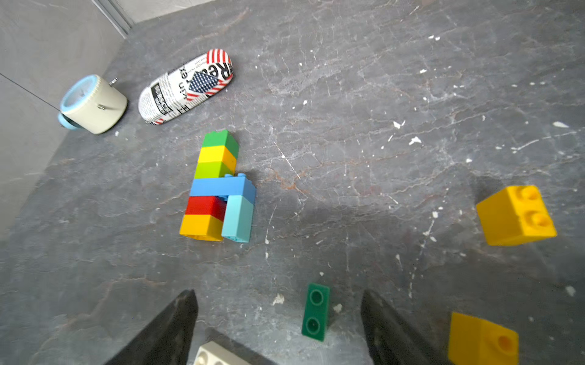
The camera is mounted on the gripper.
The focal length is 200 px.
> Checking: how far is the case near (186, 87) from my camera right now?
29.5 cm.
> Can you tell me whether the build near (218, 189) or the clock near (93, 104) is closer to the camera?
The build.
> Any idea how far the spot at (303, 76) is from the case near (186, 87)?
16.7 cm.
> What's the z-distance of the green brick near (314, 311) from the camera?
14.5 cm.
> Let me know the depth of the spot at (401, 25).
27.7 cm.
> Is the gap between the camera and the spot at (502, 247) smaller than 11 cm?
No.
